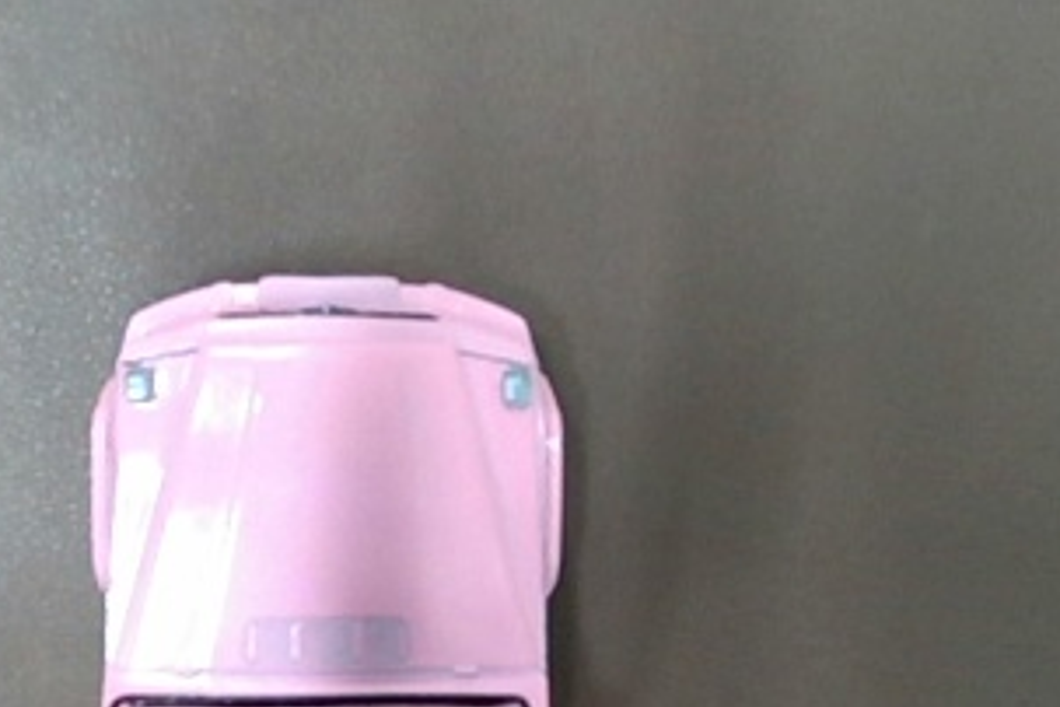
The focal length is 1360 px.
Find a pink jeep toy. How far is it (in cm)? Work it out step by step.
Pixel: (323, 512)
Edge pixels: (95, 558), (557, 550)
Span in the image = √((557 - 95)² + (558 - 550)²) = 462 px
Physical span ≈ 4.7 cm
Distance = focal length × physical span / span in the image = 1360 × 4.7 / 462 = 13.8 cm
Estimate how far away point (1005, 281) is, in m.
0.170
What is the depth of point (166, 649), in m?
0.129
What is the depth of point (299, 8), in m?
0.163
